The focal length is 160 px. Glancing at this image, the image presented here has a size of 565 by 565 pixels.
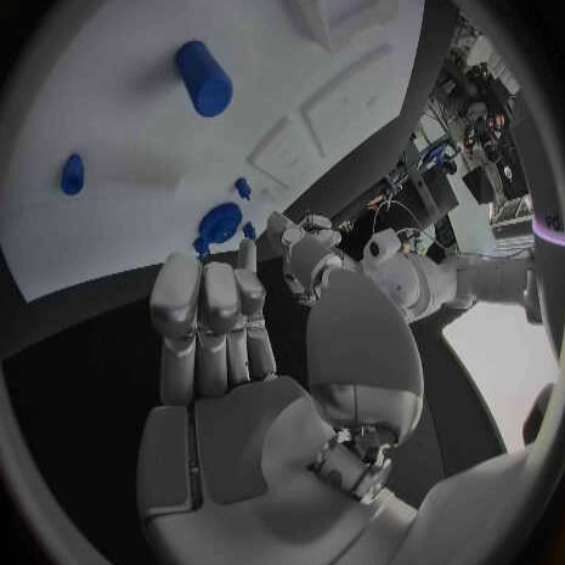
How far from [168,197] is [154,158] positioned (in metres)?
0.044

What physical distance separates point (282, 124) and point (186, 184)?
10.0cm

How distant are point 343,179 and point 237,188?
0.311 m

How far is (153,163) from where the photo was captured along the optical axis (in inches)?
3.34

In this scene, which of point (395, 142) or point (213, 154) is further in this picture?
point (395, 142)

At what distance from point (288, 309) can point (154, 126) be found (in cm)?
109.7

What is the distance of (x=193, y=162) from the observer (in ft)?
0.363

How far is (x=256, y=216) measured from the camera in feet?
0.898

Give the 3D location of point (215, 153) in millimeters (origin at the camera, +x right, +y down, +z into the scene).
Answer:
(-57, -90, 119)

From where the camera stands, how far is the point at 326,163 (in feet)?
0.778

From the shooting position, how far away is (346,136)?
0.194 m

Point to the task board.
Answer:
[112, 91]

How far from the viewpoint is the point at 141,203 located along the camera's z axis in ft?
0.340

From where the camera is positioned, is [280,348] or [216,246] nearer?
[216,246]

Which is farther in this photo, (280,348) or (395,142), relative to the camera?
(280,348)

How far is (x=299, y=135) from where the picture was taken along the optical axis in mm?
149

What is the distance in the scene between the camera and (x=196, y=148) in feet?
0.330

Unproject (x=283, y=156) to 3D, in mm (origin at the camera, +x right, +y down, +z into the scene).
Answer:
(2, -114, 164)

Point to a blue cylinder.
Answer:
(204, 78)
